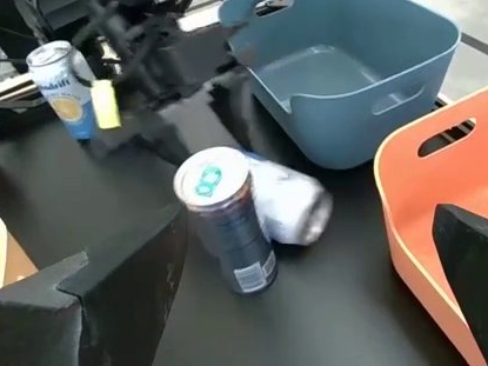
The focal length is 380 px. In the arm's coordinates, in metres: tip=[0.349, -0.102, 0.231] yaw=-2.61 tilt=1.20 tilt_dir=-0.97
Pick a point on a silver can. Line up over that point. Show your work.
Silver can: at (291, 197)
Going straight down, the gripper lands: below the image
Offset right in the image ~ -0.023 m
Offset up in the image ~ 0.153 m
Image right, in the arm's axes = (cos(yaw), sin(yaw)) = (cos(-2.61), sin(-2.61)) = (-0.862, -0.507)
Image up, in the arm's axes = (-sin(yaw), cos(yaw)) = (0.507, -0.862)
Move = offset right * image right + offset up * image up = -0.023 * (-0.862, -0.507) + 0.153 * (0.507, -0.862) = (0.097, -0.120) m
Target = tip + move = (0.349, -0.102) + (0.097, -0.120) = (0.446, -0.222) m
Length of the move = sqrt(0.097**2 + (-0.120)**2) = 0.154 m
Lined up already (within 0.02 m)? 0.154 >= 0.02, so no
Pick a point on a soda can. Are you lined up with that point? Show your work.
Soda can: at (213, 175)
Going straight down, the gripper lands: below the image
Offset right in the image ~ -0.069 m
Offset up in the image ~ 0.119 m
Image right, in the arm's axes = (cos(yaw), sin(yaw)) = (cos(-2.61), sin(-2.61)) = (-0.862, -0.507)
Image up, in the arm's axes = (-sin(yaw), cos(yaw)) = (0.507, -0.862)
Move = offset right * image right + offset up * image up = -0.069 * (-0.862, -0.507) + 0.119 * (0.507, -0.862) = (0.120, -0.068) m
Target = tip + move = (0.349, -0.102) + (0.120, -0.068) = (0.469, -0.170) m
Length of the move = sqrt(0.120**2 + (-0.068)**2) = 0.138 m
Lined up (within 0.02 m)? 0.138 >= 0.02, so no
